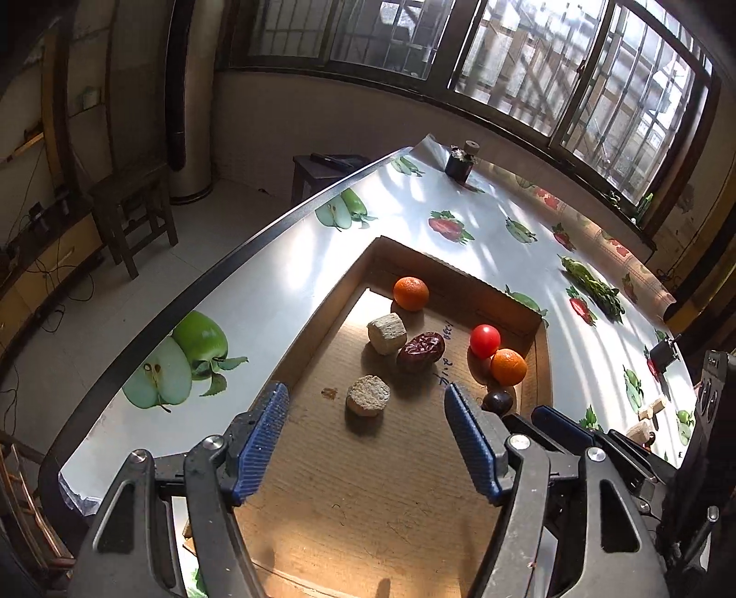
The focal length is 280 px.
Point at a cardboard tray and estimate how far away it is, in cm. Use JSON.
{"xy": [369, 507], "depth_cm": 15.0}
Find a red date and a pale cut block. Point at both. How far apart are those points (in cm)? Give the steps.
Red date: pixel (425, 347), depth ~ 21.1 cm
Pale cut block: pixel (387, 333), depth ~ 20.7 cm
Offset in the image plane ~ 3.2 cm
Depth offset = 21.1 - 20.7 = 0.4 cm
Total distance = sqrt(offset in the image plane**2 + depth offset**2) = sqrt(3.2**2 + 0.4**2) = 3.2 cm
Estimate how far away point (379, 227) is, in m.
0.350
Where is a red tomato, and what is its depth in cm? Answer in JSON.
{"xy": [484, 337], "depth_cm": 23.6}
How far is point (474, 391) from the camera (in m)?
0.224
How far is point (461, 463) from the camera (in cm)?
18.1
